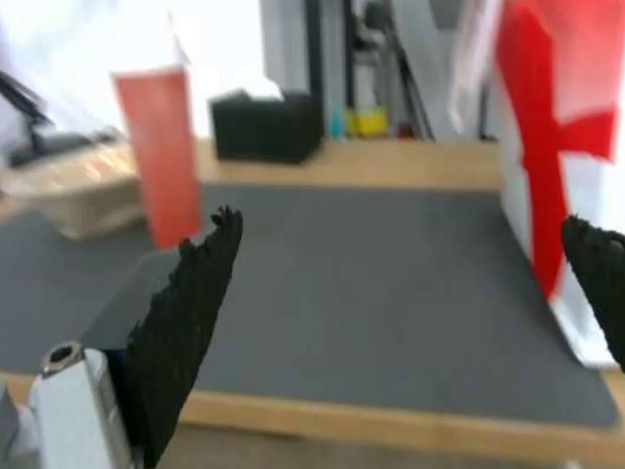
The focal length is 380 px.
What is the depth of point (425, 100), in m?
3.140
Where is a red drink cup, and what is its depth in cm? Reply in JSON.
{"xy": [155, 103], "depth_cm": 41.6}
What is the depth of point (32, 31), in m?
0.971
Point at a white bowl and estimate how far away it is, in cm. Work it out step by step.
Pixel: (85, 191)
Edge pixels: (61, 155), (83, 238)
Size in pixels = √((83 − 61)² + (238 − 155)²) = 86 px
True size ≈ 12.0 cm
Distance from the camera = focal length × true size ÷ size in pixels = 380 × 12.0 ÷ 86 = 53.0 cm
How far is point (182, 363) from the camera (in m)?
0.088
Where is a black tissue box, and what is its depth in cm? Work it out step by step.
Pixel: (255, 129)
Edge pixels: (213, 125), (323, 128)
Size in pixels = √((323 − 213)² + (128 − 125)²) = 110 px
True size ≈ 22.7 cm
Distance from the camera = focal length × true size ÷ size in pixels = 380 × 22.7 ÷ 110 = 78.4 cm
